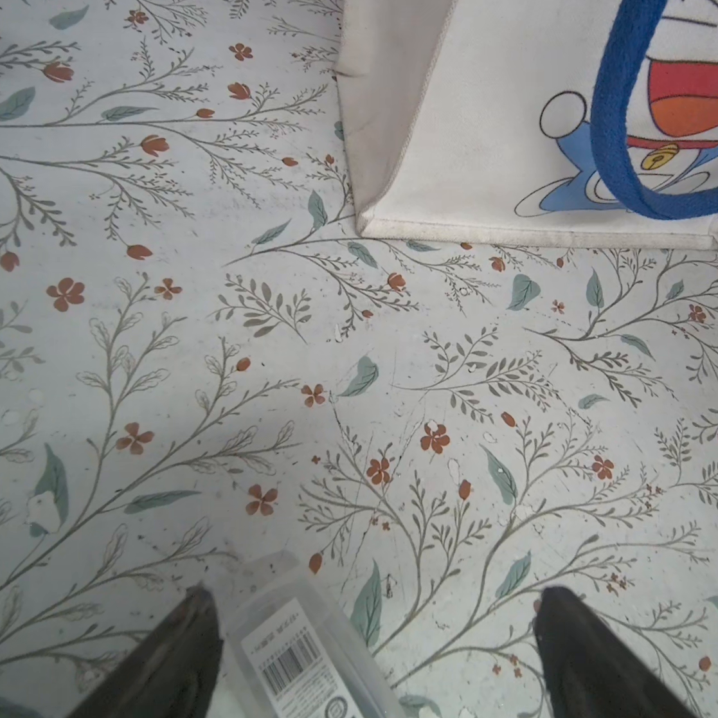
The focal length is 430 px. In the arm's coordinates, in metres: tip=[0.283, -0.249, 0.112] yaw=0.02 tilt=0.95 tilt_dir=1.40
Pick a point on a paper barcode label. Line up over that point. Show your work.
Paper barcode label: at (299, 655)
Going straight down, the gripper lands at: (331, 602)
Error right in the picture: about -0.011 m
Error up in the picture: about -0.018 m
Picture right, in the arm's axes = (cos(yaw), sin(yaw)) = (cos(0.02), sin(0.02)) = (1.000, 0.020)
Picture up, in the arm's axes = (-sin(yaw), cos(yaw)) = (-0.020, 1.000)
Move = error right * picture right + error up * picture up = -0.011 * (1.000, 0.020) + (-0.018) * (-0.020, 1.000) = (-0.011, -0.018) m
Goal = tip + move = (0.283, -0.249) + (-0.011, -0.018) = (0.272, -0.267) m
Length of the move = sqrt((-0.011)^2 + (-0.018)^2) = 0.021 m
Already lined up (within 0.02 m)? 0.021 >= 0.02, so no
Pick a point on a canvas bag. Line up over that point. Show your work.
Canvas bag: at (556, 114)
Going straight down, the gripper lands at: (331, 602)
Error right in the picture: about 0.088 m
Error up in the picture: about 0.204 m
Picture right, in the arm's axes = (cos(yaw), sin(yaw)) = (cos(0.02), sin(0.02)) = (1.000, 0.020)
Picture up, in the arm's axes = (-sin(yaw), cos(yaw)) = (-0.020, 1.000)
Move = error right * picture right + error up * picture up = 0.088 * (1.000, 0.020) + 0.204 * (-0.020, 1.000) = (0.084, 0.206) m
Goal = tip + move = (0.283, -0.249) + (0.084, 0.206) = (0.367, -0.043) m
Length of the move = sqrt(0.084^2 + 0.206^2) = 0.222 m
Already lined up (within 0.02 m)? 0.222 >= 0.02, so no
